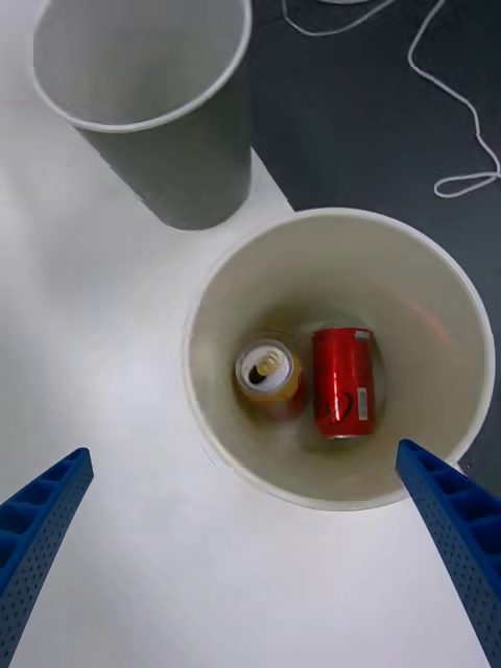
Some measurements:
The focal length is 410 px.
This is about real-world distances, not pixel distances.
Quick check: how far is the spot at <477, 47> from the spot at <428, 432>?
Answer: 1.741 m
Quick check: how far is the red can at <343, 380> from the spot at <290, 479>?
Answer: 0.156 m
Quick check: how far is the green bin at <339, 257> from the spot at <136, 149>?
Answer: 0.212 m
